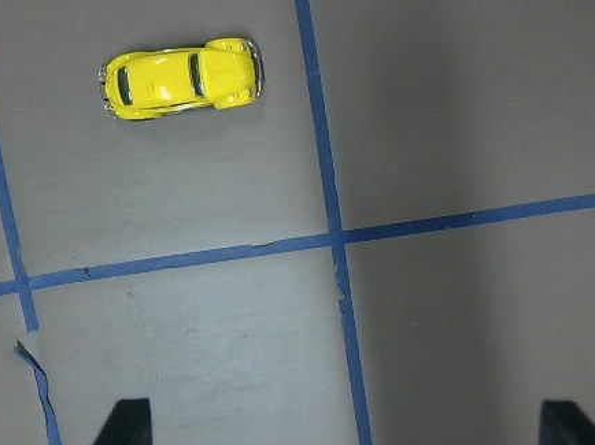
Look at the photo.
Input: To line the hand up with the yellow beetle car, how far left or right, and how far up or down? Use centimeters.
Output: left: 6.1 centimeters; up: 10.5 centimeters
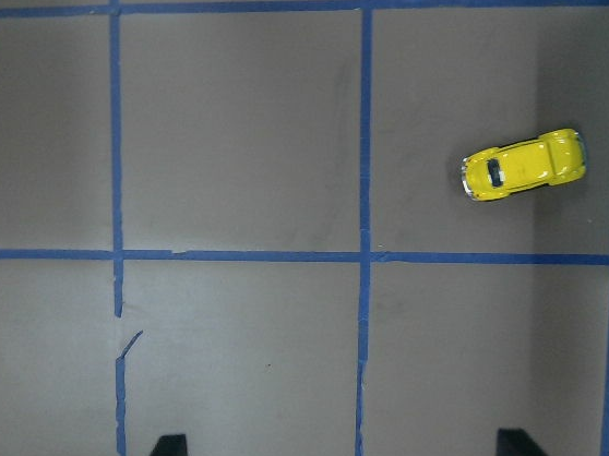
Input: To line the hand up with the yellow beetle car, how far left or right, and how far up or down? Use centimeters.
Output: right: 16.2 centimeters; up: 10.8 centimeters
